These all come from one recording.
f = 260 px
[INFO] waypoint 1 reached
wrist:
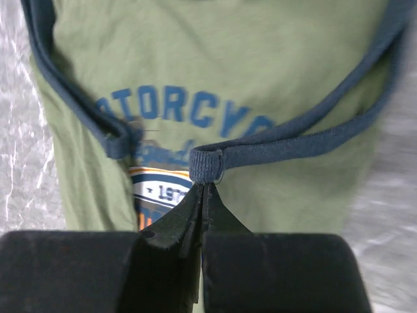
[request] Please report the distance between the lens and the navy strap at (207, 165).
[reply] 5.5 inches from the camera.
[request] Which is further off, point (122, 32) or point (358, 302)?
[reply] Looks like point (122, 32).
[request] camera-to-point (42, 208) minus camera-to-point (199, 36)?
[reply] Looks like 5.2 inches.
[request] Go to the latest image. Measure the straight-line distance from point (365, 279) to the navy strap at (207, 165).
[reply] roughly 5.8 inches
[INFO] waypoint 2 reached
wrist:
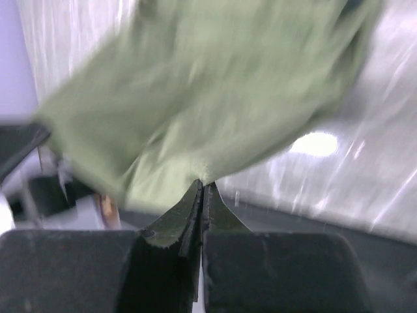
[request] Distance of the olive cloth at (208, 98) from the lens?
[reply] 11.2 inches from the camera.
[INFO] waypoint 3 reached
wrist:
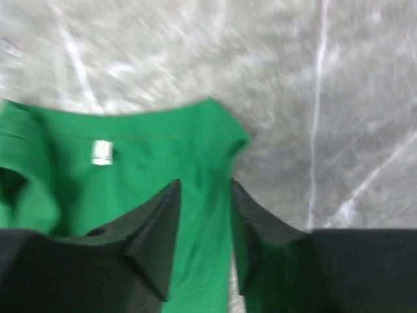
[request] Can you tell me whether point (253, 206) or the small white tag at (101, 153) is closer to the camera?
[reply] That would be point (253, 206).
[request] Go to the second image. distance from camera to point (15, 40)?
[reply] The camera is 23.4 inches from point (15, 40).
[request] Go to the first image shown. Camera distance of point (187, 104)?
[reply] About 7.7 inches.
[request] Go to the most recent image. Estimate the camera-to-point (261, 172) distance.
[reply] About 7.8 inches from the camera.
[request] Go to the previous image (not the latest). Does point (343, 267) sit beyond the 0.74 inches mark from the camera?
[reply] Yes
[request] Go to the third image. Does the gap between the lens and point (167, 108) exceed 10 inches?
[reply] No
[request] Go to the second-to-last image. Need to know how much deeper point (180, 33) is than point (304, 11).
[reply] That's about 3.2 inches.
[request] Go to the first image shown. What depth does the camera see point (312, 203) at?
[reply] That's 7.1 inches.
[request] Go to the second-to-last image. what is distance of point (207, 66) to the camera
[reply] Around 11.4 inches.
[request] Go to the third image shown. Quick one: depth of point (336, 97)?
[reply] About 7.5 inches.
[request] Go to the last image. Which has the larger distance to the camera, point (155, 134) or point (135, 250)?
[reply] Point (155, 134) is further.
